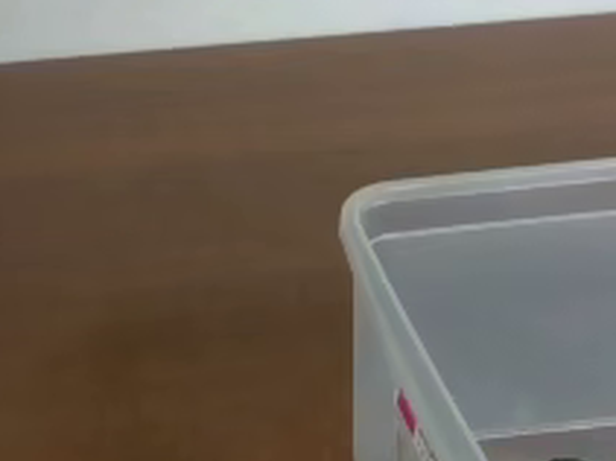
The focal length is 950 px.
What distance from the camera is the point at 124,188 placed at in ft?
1.550

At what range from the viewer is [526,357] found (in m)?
0.330

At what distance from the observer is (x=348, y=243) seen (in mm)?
271

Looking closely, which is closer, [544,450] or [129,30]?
[544,450]

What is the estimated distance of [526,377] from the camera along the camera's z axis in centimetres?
33.5

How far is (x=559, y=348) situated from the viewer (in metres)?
0.331

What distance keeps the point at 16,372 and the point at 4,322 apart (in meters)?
0.032

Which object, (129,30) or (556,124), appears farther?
(129,30)

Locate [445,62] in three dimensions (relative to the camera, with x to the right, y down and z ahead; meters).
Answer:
(0.081, -0.105, 0.618)

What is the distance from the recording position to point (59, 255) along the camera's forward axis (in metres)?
0.423

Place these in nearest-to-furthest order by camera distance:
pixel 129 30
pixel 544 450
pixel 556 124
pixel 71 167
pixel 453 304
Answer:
pixel 453 304 → pixel 544 450 → pixel 71 167 → pixel 556 124 → pixel 129 30

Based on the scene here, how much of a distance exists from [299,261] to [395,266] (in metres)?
0.139

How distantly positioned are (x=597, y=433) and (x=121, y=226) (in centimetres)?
21.5

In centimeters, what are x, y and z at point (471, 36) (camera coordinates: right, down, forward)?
(10.2, -12.7, 65.1)

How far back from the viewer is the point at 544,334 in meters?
0.326

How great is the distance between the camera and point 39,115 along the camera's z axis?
537 mm

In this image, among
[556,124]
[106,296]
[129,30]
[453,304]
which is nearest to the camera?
[453,304]

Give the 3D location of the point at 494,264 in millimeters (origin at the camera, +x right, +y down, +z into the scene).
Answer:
(53, 10, 305)

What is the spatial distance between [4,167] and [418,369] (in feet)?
1.026

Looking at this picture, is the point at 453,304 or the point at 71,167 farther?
the point at 71,167

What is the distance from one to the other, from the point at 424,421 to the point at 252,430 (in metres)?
0.124

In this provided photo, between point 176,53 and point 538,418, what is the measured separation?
0.362 metres

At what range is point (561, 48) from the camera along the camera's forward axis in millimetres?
640
